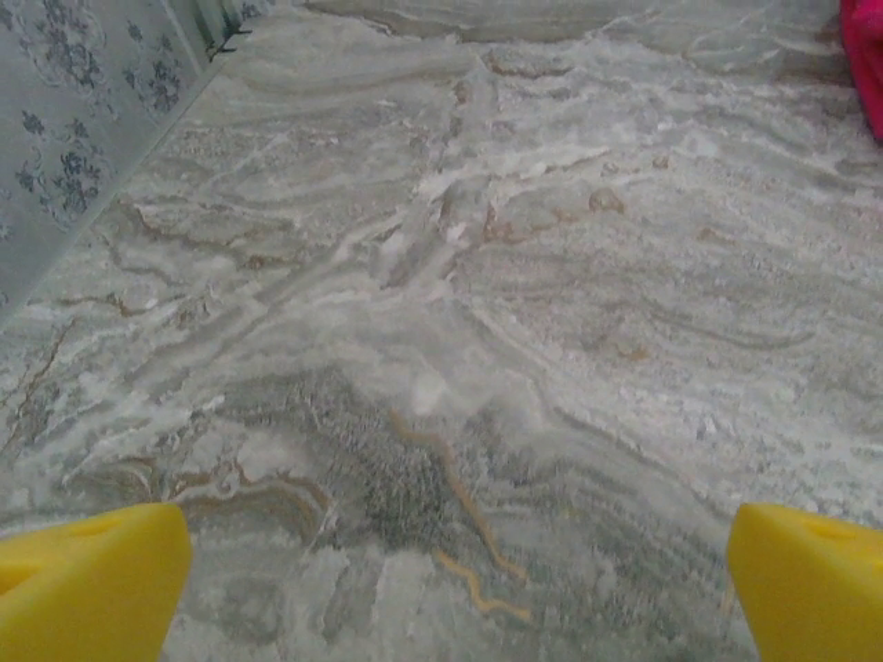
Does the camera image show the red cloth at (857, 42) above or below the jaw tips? In the camera image, the red cloth at (857, 42) is above the jaw tips.
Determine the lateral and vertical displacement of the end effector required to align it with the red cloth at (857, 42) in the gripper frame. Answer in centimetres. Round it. The in-plane displacement from the gripper axis to the red cloth at (857, 42) amounts to 17 cm to the right and 8 cm up.
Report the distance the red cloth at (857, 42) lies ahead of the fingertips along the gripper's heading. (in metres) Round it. Estimated 0.19 m.
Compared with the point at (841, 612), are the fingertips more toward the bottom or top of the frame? The fingertips are nearer the top of the frame than the point at (841, 612).
